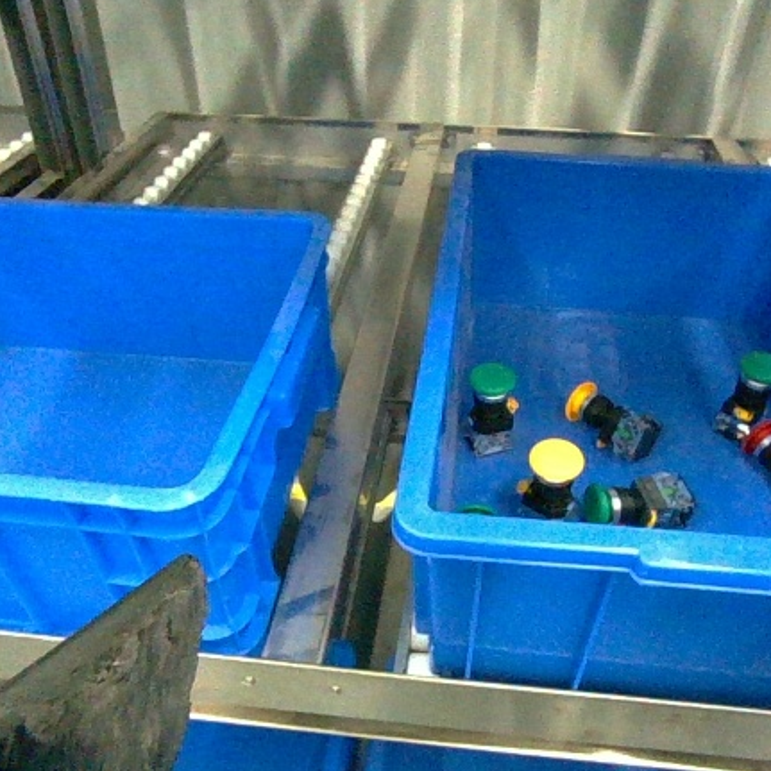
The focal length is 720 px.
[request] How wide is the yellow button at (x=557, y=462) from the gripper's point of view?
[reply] 40 millimetres
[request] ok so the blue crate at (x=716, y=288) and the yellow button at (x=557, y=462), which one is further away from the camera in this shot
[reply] the blue crate
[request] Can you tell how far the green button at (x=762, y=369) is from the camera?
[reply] 595 millimetres
